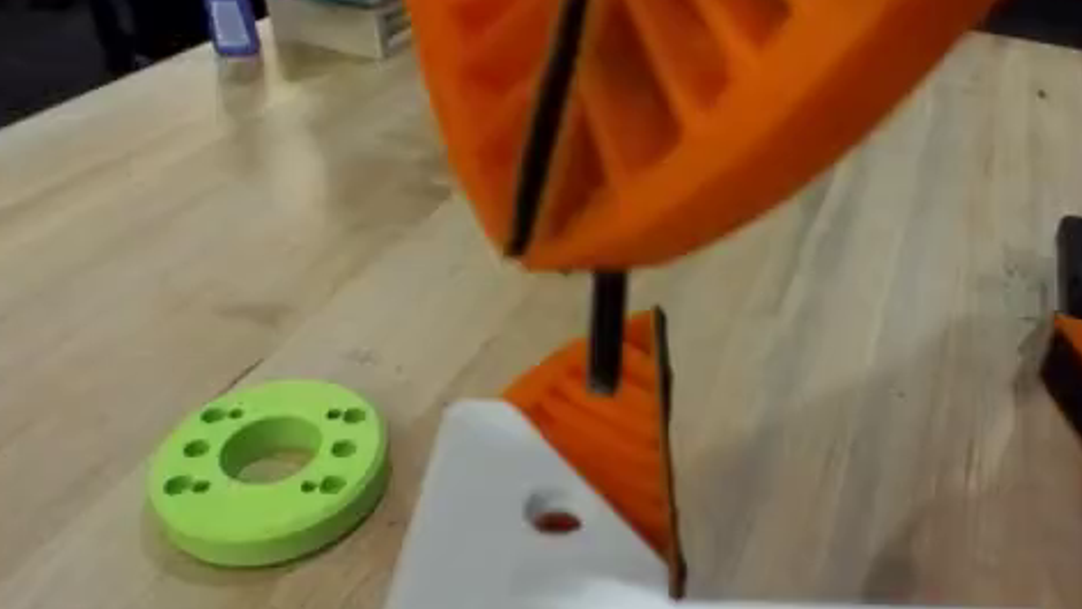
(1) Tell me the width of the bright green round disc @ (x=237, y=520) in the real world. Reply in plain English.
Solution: Around 88 millimetres, I'd say.
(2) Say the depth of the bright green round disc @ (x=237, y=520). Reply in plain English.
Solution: 313 millimetres from the camera.
